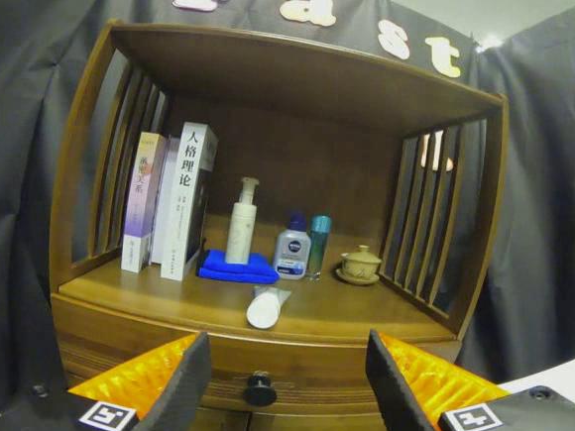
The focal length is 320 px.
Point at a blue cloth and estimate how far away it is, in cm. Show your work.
Location: (253, 272)
Opposite edges: (203, 263), (275, 271)
Span in pixels = √((275 - 203)² + (271 - 263)²) = 72 px
True span ≈ 12.3 cm
Depth = focal length × true span / span in pixels = 320 × 12.3 / 72 = 54.7 cm
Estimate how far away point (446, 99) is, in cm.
43.2
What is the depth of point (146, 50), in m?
0.38
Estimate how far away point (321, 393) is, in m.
0.35
